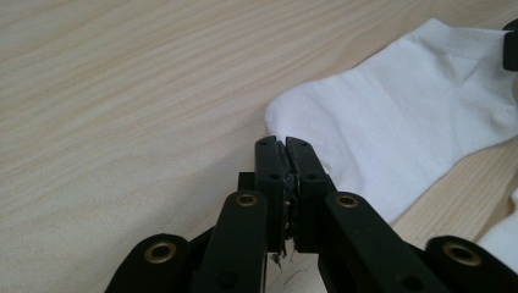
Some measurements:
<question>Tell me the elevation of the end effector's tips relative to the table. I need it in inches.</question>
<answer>0.8 inches.</answer>
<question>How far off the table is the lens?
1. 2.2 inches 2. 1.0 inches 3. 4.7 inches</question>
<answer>3. 4.7 inches</answer>
